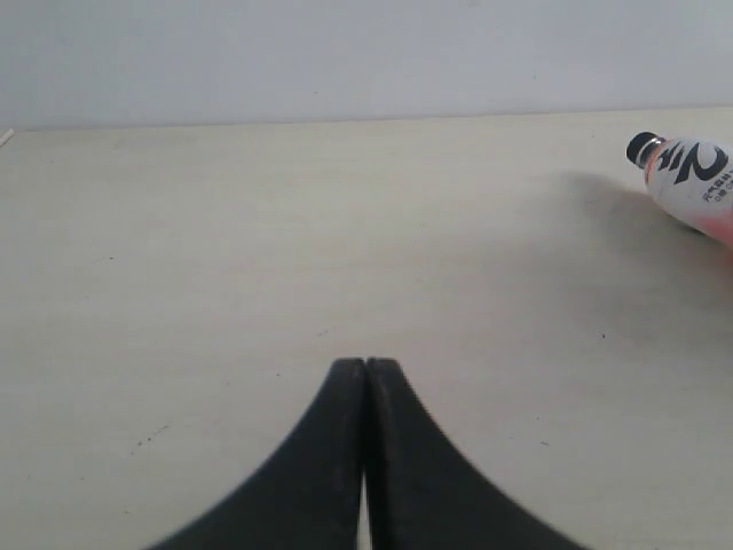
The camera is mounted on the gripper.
**Question:** Quick check: how far is the surface at (86, 187) from the surface at (466, 252)?
**Answer:** 0.367 m

**Question:** Point to a pink bottle, then give the depth in metres.
**Answer:** (693, 185), 0.438 m

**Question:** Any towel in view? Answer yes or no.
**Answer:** No

